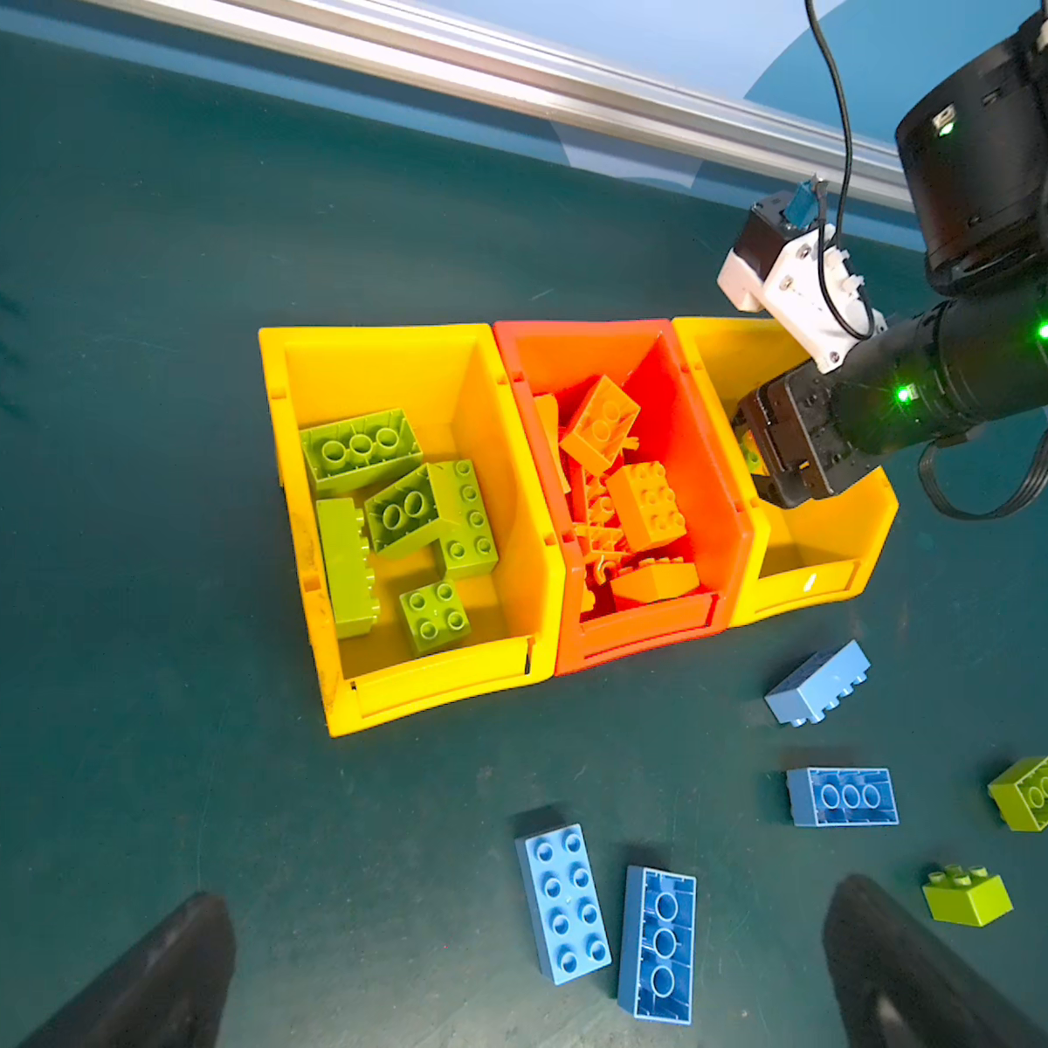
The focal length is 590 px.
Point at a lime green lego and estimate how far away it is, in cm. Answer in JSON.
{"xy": [1030, 791], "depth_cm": 40.8}
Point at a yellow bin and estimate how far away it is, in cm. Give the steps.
Location: (336, 373)
Edges: (380, 328), (456, 700)
Apparent size = √((456 - 380)² + (700 - 328)²) = 380 px
Real size ≈ 17.8 cm
Depth = focal length · real size / apparent size = 590 · 17.8 / 380 = 27.6 cm
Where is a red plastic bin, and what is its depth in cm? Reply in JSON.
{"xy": [558, 358], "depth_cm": 33.5}
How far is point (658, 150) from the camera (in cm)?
50.3
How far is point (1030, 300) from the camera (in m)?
0.224
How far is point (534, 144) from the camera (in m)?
0.484
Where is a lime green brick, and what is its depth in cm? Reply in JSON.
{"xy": [348, 569], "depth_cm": 29.1}
